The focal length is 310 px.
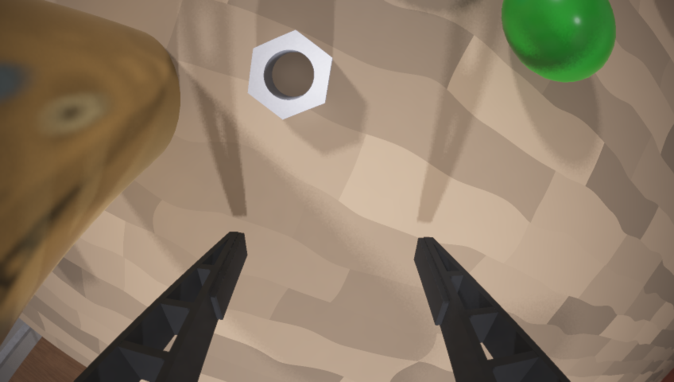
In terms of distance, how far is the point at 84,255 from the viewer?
5.42 inches

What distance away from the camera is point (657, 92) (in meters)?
0.099

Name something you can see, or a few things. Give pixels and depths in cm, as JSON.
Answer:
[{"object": "nut", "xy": [265, 81], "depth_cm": 9.5}, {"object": "ball", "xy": [560, 36], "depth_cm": 6.4}, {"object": "cup", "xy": [71, 132], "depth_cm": 4.5}]

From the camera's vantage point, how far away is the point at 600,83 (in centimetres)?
10.1

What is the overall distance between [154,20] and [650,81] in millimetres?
246

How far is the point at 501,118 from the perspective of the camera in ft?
0.360

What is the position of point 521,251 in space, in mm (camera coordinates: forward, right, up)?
(135, 94, -31)

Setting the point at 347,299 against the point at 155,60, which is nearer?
the point at 155,60

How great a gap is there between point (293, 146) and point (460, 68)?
0.232 ft

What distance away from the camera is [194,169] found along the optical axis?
0.118 m

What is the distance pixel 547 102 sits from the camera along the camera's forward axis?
10.6cm

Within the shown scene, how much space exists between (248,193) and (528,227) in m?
0.132

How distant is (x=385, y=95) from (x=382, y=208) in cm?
4.6

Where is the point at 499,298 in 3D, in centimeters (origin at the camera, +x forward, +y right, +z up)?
(14.6, 9.0, -5.9)

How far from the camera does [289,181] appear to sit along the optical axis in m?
0.120

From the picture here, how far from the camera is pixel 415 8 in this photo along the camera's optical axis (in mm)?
95

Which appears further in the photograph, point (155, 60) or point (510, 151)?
point (510, 151)

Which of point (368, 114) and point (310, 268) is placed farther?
point (310, 268)
